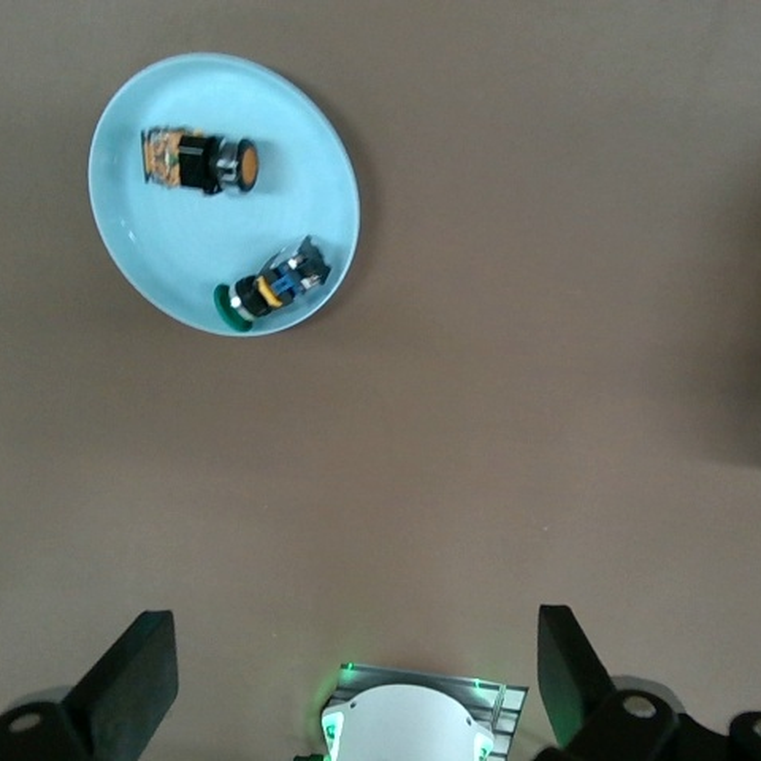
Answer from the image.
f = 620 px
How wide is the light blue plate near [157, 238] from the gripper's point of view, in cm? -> Approx. 18.4 centimetres.
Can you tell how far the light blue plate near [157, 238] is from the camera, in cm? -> Approx. 43.9 centimetres.
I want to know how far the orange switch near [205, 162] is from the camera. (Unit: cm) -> Approx. 38.4 centimetres.
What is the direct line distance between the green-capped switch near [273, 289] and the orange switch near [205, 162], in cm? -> Approx. 8.9 centimetres.
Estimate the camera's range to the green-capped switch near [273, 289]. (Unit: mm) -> Approx. 415 millimetres.
